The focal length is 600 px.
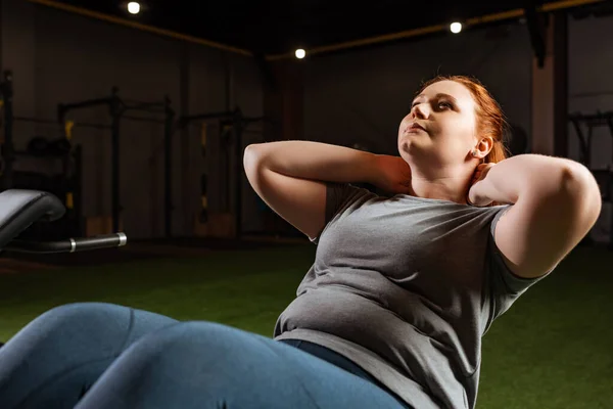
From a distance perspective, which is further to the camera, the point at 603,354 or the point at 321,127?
the point at 321,127

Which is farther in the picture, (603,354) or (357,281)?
(603,354)

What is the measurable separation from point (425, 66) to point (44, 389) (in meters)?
8.50

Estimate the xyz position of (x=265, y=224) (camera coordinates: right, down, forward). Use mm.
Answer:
(-667, 321, 9656)

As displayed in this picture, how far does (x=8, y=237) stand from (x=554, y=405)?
1560mm

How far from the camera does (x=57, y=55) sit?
754 cm

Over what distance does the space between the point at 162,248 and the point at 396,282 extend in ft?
19.9

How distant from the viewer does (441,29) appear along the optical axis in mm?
8047

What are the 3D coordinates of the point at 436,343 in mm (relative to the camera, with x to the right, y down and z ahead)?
(207, 220, 953)

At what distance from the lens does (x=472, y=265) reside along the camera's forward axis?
97cm

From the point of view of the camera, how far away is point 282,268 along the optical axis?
16.5 ft

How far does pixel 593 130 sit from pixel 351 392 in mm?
7984

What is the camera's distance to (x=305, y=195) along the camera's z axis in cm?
121

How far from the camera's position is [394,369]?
36.0 inches

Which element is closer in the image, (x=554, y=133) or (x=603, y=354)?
(x=603, y=354)

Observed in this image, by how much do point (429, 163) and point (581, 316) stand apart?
2474 mm

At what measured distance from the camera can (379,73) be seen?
364 inches

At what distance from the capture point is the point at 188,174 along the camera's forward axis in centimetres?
891

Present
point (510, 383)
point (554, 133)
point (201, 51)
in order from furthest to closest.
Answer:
point (201, 51) > point (554, 133) > point (510, 383)

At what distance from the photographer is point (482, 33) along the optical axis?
8297mm

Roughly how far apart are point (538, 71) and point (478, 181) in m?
7.36

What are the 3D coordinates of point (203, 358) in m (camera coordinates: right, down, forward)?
(-0.13, 0.19, 0.73)

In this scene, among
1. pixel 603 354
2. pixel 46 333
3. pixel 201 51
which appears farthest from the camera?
pixel 201 51
